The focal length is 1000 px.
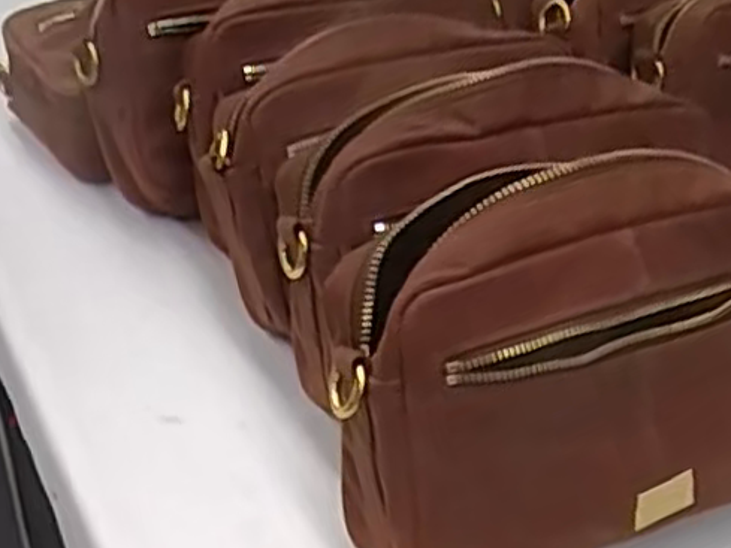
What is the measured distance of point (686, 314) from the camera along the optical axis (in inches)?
13.51

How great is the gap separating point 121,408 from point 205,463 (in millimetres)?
52

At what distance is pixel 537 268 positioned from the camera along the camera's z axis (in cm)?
32.3

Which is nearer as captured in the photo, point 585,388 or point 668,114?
point 585,388

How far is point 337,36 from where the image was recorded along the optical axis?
46.8 centimetres

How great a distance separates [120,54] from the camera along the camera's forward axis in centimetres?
52.5

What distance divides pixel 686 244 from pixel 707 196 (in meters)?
0.023

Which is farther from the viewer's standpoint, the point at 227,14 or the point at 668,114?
the point at 227,14

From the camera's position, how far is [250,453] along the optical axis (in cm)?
42.0

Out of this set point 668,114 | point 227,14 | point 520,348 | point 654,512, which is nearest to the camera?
point 520,348

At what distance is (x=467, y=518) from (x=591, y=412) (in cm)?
5.4

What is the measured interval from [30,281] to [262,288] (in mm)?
142

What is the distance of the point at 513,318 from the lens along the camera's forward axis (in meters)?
0.317

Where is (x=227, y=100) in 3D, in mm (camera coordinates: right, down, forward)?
(-64, -81, 474)

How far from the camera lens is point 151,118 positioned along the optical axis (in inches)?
20.91

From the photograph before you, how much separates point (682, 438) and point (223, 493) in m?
0.179

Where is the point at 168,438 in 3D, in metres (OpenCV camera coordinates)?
(-0.084, 0.070, 0.423)

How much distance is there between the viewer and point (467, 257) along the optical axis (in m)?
0.318

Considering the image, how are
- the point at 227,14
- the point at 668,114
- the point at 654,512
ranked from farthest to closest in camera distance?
the point at 227,14
the point at 668,114
the point at 654,512

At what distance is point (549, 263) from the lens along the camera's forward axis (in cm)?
32.5

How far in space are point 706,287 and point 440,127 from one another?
4.58 inches

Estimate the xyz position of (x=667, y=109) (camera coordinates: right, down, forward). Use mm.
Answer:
(130, -70, 431)

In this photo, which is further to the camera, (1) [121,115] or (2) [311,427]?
(1) [121,115]
